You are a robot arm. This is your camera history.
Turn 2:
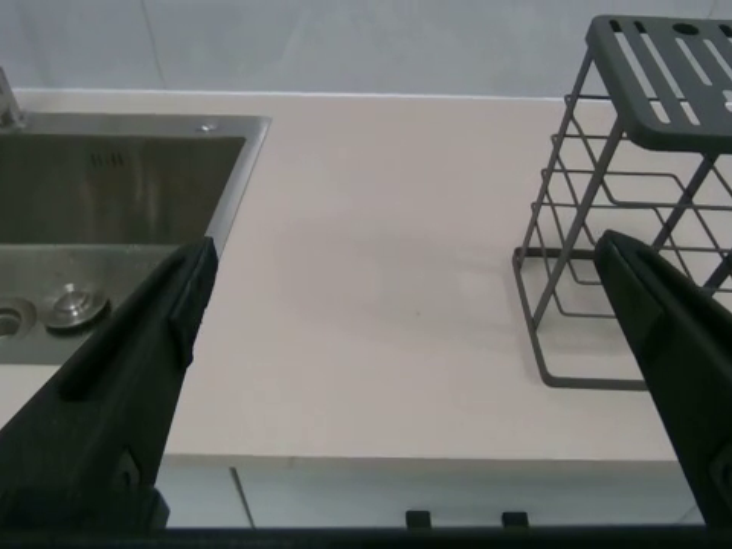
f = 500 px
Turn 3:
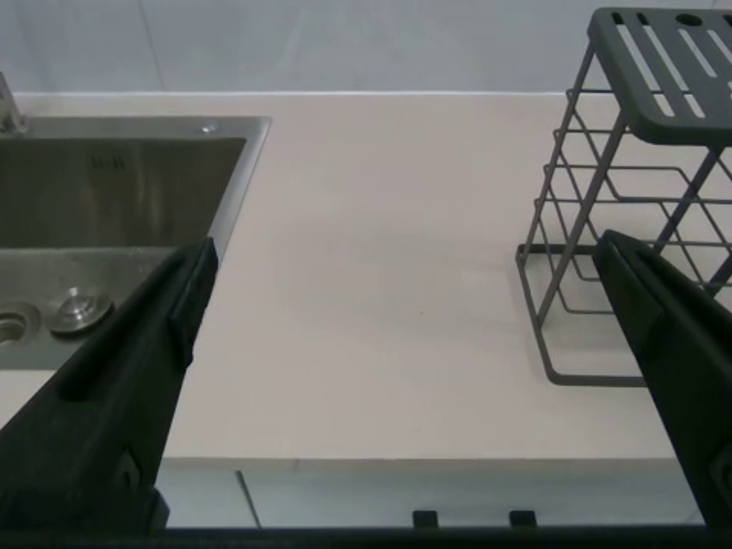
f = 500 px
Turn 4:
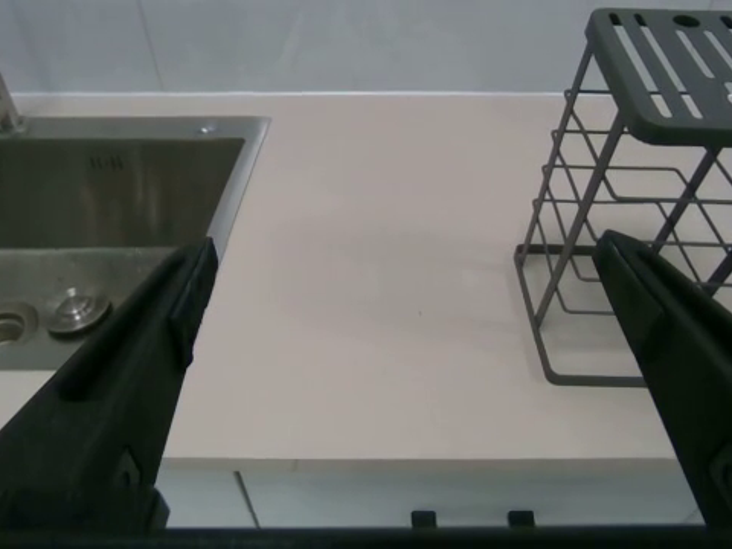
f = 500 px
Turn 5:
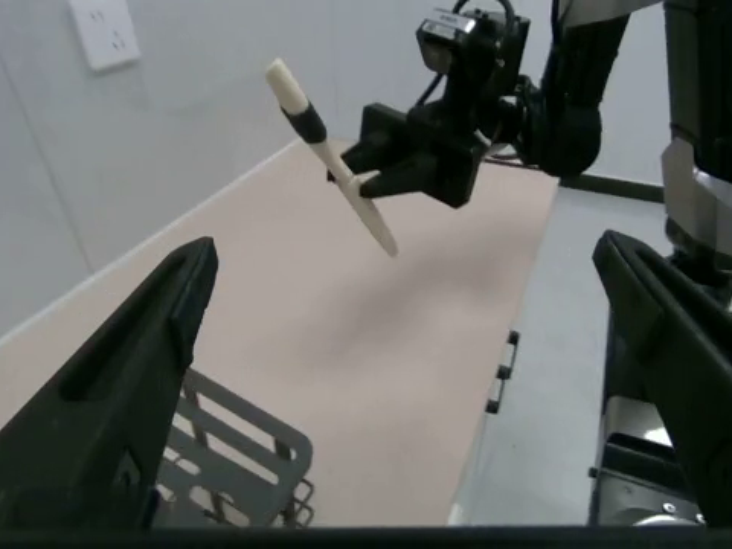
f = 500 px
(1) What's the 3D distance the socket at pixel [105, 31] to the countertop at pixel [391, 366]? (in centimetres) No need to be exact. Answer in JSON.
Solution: {"value_cm": 54}
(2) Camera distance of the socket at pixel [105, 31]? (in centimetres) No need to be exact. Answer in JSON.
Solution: {"value_cm": 61}
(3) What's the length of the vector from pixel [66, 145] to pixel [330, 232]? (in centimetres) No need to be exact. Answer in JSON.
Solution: {"value_cm": 39}
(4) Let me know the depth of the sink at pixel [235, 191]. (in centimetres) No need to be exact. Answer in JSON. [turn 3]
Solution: {"value_cm": 55}
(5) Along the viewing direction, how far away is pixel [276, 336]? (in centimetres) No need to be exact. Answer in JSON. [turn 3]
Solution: {"value_cm": 40}
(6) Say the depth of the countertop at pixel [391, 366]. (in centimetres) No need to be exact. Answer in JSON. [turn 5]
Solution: {"value_cm": 60}
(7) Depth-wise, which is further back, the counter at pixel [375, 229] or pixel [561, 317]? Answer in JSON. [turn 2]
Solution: {"value": "counter at pixel [375, 229]"}
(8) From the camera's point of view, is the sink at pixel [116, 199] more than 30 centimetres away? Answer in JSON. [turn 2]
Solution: {"value": true}
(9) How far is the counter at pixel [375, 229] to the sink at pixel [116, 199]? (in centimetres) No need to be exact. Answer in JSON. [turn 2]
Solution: {"value_cm": 40}
